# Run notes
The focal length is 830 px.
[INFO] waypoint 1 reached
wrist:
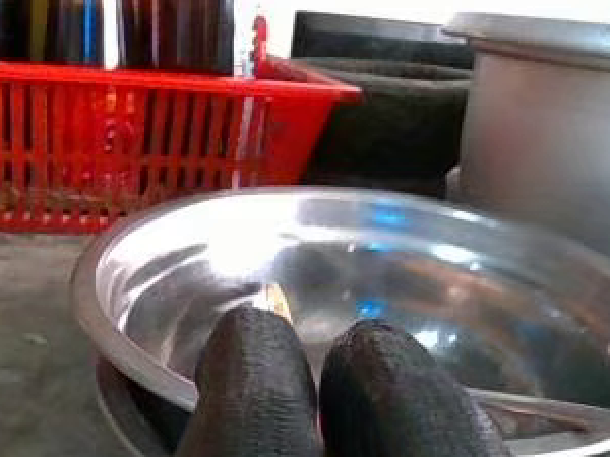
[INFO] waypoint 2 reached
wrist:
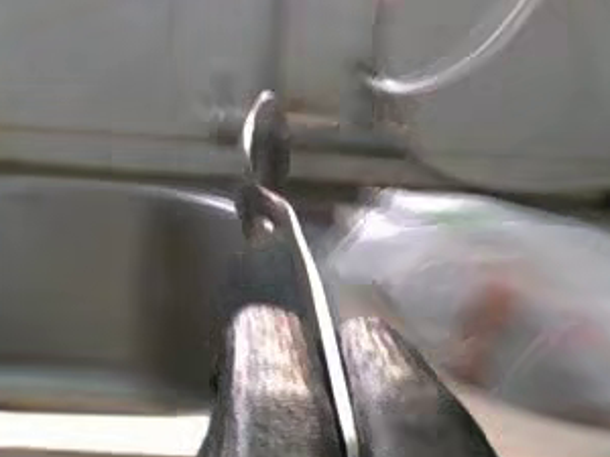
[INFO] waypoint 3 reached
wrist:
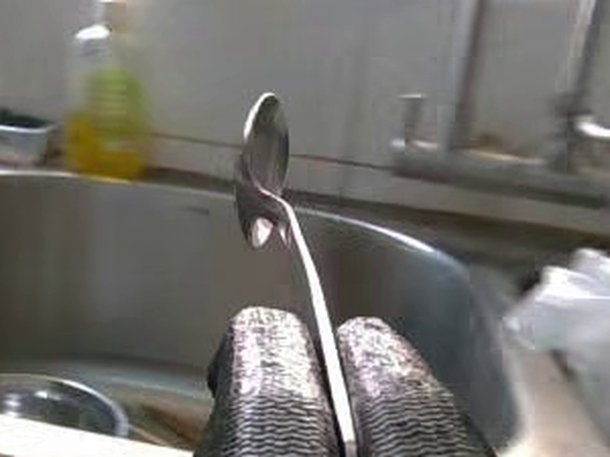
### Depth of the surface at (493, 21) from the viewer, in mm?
707

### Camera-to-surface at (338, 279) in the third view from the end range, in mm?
264

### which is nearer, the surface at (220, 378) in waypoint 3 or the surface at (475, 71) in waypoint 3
surface at (220, 378) in waypoint 3

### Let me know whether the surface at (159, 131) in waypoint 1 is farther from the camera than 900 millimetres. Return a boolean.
False

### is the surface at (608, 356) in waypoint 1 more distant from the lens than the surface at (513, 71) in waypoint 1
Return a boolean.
False

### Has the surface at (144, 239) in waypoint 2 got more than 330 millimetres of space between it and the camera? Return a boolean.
True

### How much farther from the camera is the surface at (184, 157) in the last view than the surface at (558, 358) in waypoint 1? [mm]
526

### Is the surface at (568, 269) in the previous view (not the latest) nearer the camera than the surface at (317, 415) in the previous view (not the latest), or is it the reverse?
surface at (317, 415) in the previous view (not the latest)

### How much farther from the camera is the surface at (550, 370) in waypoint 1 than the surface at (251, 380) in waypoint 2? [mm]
163

